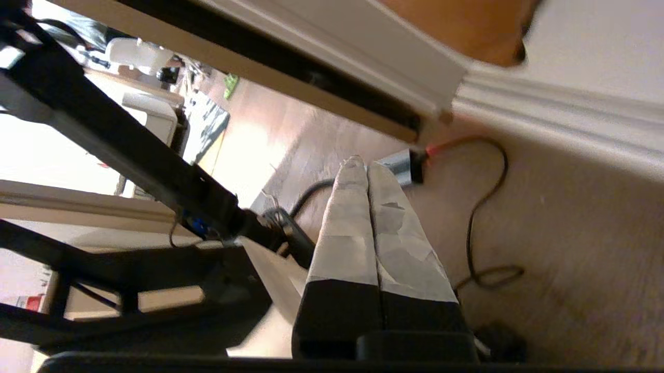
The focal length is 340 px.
The estimated depth of the point at 523,73 from the camera is 70.0 centimeters.
The camera sees the point at 472,316 at a depth of 75.4 centimeters.
The point at 472,316 and the point at 523,73 sit about 54.1 centimeters from each other.
